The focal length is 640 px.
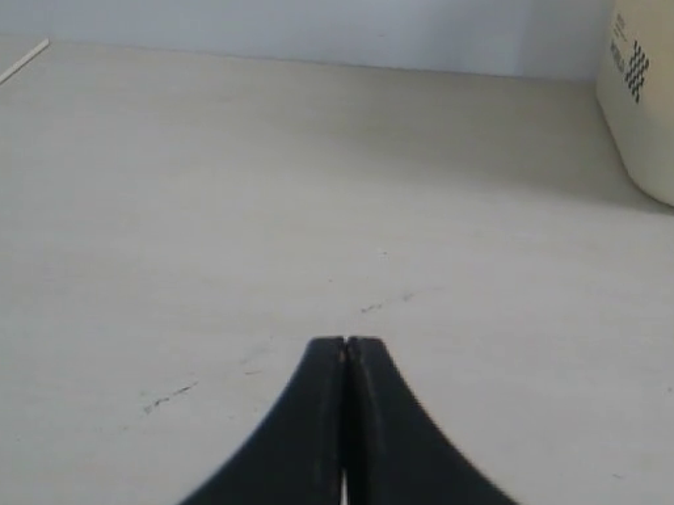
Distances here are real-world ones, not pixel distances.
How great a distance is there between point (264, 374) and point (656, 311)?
0.23m

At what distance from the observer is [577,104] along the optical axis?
60.3cm

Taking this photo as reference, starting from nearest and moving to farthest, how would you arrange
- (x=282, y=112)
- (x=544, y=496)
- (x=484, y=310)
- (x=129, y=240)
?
(x=544, y=496) < (x=484, y=310) < (x=129, y=240) < (x=282, y=112)

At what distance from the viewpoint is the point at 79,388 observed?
33.5cm

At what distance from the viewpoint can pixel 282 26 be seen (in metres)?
0.65

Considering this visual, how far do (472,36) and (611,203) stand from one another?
0.25m

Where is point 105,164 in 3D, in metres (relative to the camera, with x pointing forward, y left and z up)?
(0.497, 0.178, 0.068)

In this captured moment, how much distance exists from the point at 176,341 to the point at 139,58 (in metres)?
0.40

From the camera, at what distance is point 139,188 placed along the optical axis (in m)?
0.47

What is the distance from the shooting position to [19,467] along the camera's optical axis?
0.30m

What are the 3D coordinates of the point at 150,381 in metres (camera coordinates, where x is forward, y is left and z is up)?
(0.340, 0.096, -0.066)

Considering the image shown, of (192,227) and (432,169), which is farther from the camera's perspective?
(432,169)

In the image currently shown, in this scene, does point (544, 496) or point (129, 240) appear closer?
point (544, 496)

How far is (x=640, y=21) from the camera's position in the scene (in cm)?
47.6

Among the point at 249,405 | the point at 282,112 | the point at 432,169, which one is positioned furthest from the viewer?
the point at 282,112

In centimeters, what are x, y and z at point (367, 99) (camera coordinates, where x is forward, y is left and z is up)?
(60.0, -2.9, 14.5)

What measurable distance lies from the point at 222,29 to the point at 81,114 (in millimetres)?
178

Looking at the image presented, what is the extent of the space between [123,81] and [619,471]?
0.52 metres

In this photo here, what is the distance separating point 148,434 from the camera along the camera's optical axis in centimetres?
31.6

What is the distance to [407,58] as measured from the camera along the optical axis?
65.2cm

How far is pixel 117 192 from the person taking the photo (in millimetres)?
470

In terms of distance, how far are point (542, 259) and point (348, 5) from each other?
34.1 centimetres
